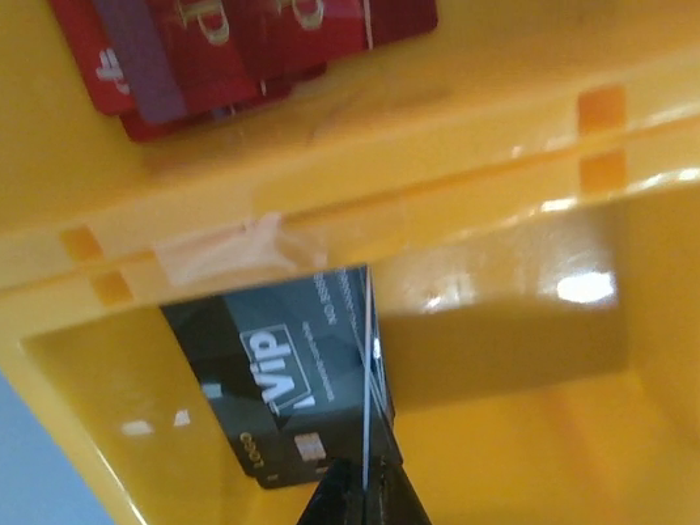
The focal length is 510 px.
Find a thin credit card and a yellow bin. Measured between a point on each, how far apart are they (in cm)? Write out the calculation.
Thin credit card: at (98, 66), depth ≈ 14.0 cm
Yellow bin: at (546, 170), depth ≈ 8.1 cm
Offset in the image plane ≈ 11.1 cm
Depth offset = 14.0 − 8.1 = 5.9 cm
Total distance = √(offset in the image plane² + depth offset²) = √(11.1² + 5.9²) = 12.6 cm
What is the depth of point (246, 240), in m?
0.091
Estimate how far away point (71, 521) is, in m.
0.235
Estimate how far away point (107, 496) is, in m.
0.128
